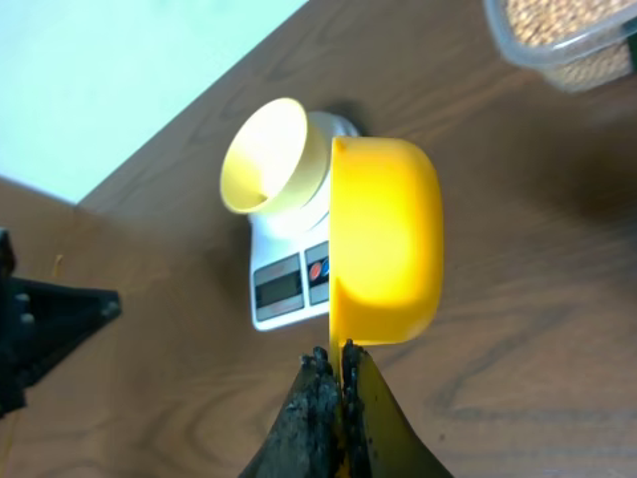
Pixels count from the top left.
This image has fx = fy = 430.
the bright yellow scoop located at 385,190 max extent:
5 cm.
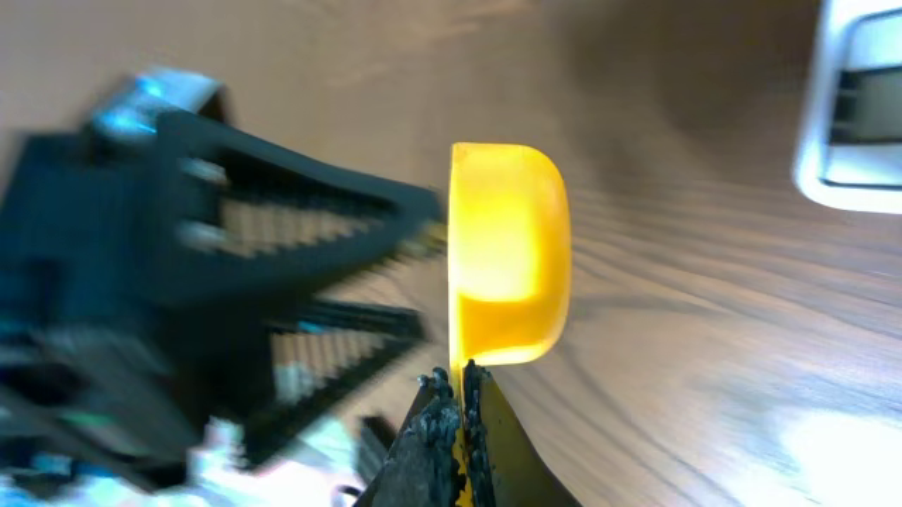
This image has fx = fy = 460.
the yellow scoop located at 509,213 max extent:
5 cm.
